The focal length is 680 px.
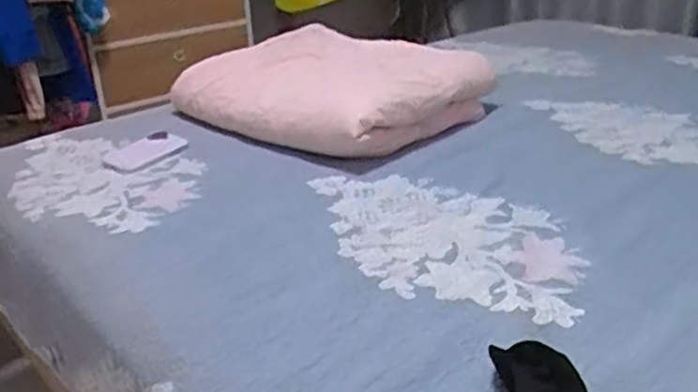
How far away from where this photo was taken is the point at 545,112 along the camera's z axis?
1.287 meters

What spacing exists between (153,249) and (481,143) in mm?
588

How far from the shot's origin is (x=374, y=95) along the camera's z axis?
3.973ft

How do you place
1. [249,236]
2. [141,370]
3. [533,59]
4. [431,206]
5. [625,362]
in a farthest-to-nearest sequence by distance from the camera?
[533,59]
[431,206]
[249,236]
[141,370]
[625,362]

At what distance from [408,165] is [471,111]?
237mm

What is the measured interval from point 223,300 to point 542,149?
0.648 meters

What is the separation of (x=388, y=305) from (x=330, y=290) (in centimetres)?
7.1

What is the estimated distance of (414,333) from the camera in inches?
27.31

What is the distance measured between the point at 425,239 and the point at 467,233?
5.7 centimetres

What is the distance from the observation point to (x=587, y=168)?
3.537 ft

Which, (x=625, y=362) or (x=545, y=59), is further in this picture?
(x=545, y=59)

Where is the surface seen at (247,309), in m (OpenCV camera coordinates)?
(-0.109, 0.123, 0.729)

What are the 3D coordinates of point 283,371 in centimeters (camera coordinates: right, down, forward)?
(-6.2, 16.6, 64.2)

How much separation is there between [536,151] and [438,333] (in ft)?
1.788

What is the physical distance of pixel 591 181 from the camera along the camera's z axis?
40.40 inches

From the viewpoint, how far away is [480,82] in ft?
4.246

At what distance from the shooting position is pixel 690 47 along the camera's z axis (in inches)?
65.92

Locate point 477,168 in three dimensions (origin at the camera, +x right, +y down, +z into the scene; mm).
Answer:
(203, -44, 1076)

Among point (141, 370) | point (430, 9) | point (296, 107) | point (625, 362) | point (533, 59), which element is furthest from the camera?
point (430, 9)

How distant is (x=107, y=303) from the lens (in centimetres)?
79.6

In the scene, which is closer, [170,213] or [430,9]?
[170,213]

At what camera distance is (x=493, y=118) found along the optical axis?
4.118 ft
